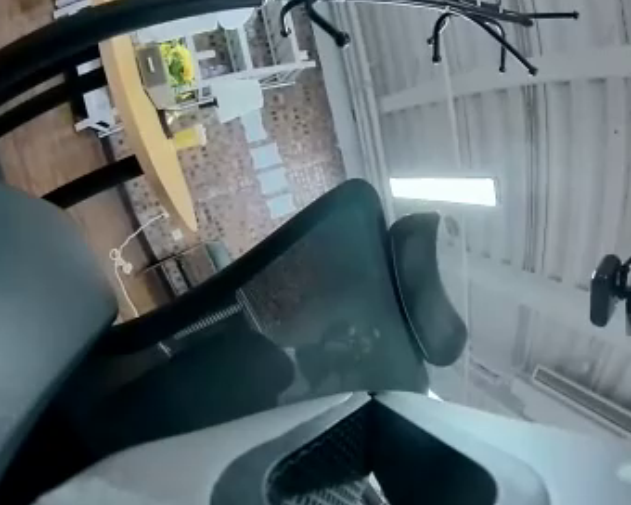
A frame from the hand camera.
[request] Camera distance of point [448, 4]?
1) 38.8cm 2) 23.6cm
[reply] 1)
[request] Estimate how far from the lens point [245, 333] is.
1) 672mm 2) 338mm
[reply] 2)
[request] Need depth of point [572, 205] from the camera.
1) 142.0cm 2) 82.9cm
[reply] 1)
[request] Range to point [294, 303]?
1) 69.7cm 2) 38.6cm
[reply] 2)
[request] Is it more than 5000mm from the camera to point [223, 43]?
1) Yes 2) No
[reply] 2)
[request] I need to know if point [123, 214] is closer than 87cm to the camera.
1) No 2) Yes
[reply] 1)
